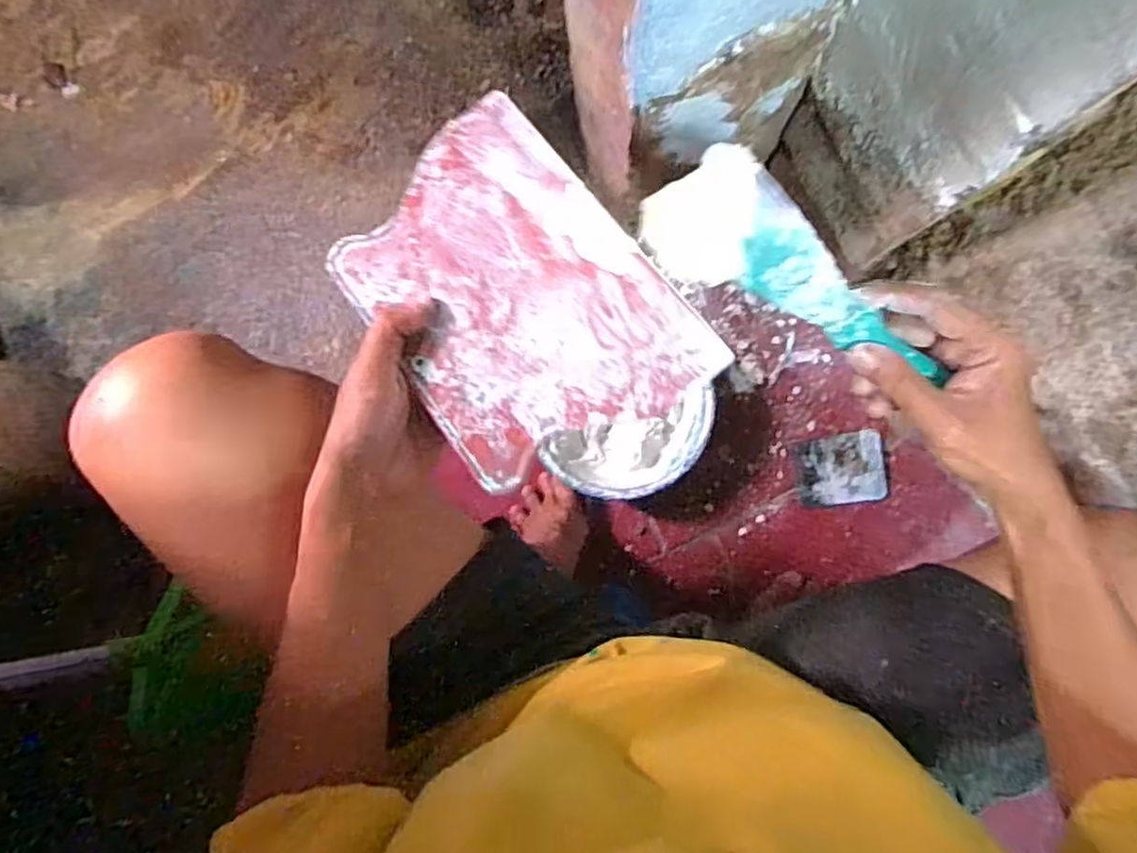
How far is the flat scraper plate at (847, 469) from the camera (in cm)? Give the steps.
Edges: (795, 478), (887, 464)
Actual size parallel to the image plane ≈ 10.6 cm
Size in the image = √((887 - 795)² + (478 - 464)²) = 93 px
Focal length ≈ 690 px
Depth = focal length · actual size / size in the image = 690 · 10.6 / 93 = 78.6 cm
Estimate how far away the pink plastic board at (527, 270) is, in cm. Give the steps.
Edges: (430, 140), (668, 413)
Actual size parallel to the image plane ≈ 19.7 cm
Size in the image = √((668 - 430)² + (413 - 140)²) = 362 px
Depth = focal length · actual size / size in the image = 690 · 19.7 / 362 = 37.5 cm
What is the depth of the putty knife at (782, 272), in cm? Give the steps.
Edges: (720, 142), (940, 387)
Actual size parallel to the image plane ≈ 15.6 cm
Size in the image = √((940 - 720)² + (387 - 142)²) = 329 px
Depth = focal length · actual size / size in the image = 690 · 15.6 / 329 = 32.7 cm
